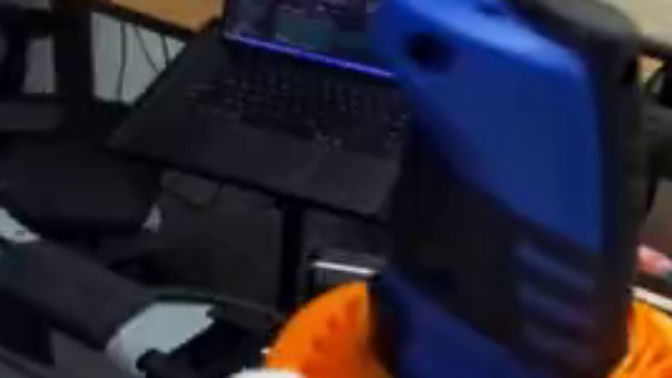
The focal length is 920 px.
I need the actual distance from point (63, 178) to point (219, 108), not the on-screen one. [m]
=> 0.679 m.
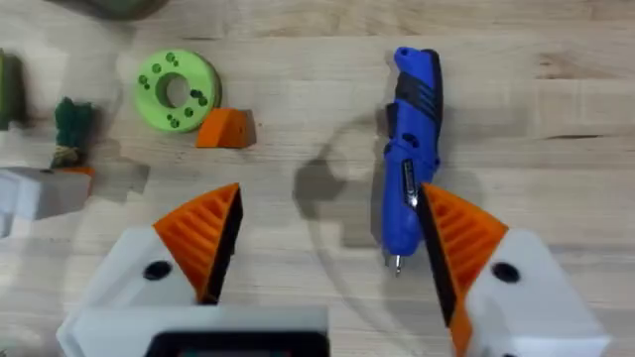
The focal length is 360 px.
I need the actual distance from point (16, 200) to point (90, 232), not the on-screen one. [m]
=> 0.117 m.
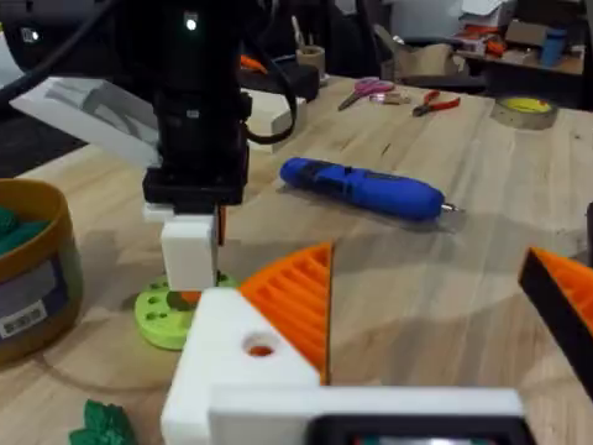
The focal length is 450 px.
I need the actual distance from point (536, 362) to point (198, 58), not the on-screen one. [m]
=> 0.333 m.
